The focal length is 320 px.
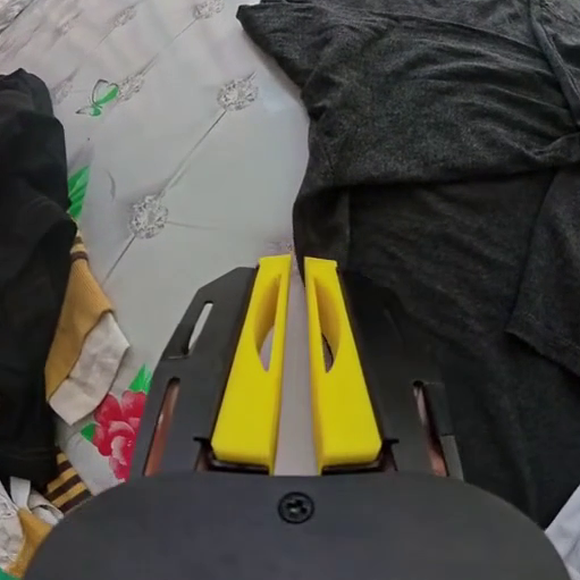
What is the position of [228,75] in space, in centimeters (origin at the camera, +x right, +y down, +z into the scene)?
(-5.5, -18.4, 23.5)

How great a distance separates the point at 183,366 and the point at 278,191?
0.542 feet

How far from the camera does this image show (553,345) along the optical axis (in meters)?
0.174

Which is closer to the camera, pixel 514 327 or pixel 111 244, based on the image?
pixel 514 327

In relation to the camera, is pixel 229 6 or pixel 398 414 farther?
pixel 229 6

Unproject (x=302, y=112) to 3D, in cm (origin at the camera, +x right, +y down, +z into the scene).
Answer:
(0.9, -13.5, 22.0)

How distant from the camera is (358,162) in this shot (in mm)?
196

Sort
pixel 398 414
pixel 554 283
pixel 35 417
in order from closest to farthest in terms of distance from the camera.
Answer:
pixel 398 414, pixel 554 283, pixel 35 417

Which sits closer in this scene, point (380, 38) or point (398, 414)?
point (398, 414)

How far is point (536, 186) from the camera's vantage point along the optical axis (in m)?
0.183

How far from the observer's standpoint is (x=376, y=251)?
0.665ft

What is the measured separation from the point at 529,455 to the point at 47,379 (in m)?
0.378

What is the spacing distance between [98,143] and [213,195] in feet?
0.479

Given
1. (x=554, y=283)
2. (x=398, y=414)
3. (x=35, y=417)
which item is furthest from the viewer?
(x=35, y=417)

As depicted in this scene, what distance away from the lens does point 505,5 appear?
0.197m

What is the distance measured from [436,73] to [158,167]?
0.238 meters

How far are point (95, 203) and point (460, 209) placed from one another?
292 mm

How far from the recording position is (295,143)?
21.9 cm

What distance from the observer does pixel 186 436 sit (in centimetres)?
6.5

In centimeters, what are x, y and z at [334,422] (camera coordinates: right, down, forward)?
(1.0, 3.0, 6.8)

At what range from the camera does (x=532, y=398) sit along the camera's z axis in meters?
0.176

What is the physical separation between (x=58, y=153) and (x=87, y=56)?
20.1cm

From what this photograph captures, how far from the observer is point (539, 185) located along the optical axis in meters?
0.182
